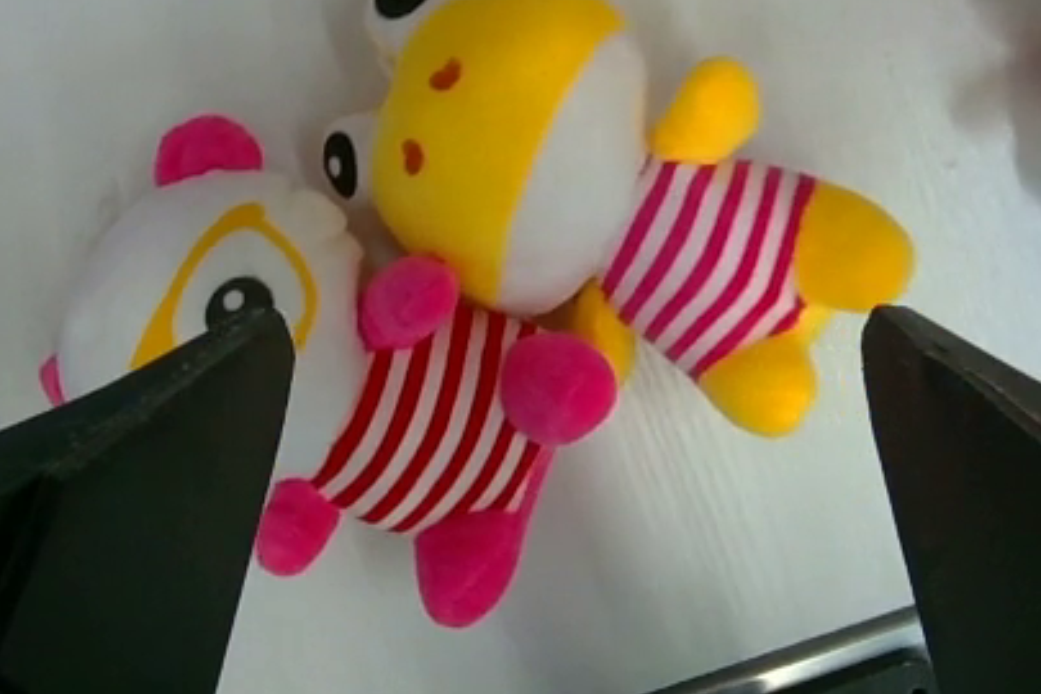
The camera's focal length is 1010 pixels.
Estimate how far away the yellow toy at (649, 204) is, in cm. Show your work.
Actual span: about 17.4 cm
Opposite edges: (389, 69), (852, 309)
Span in pixels = sqrt((852 - 389)^2 + (309 - 69)^2) = 522 px
Depth = focal length * actual span / span in pixels = 1010 * 17.4 / 522 = 33.7 cm
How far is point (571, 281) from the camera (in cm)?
34.7
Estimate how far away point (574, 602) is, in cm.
40.4
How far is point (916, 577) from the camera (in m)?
0.13
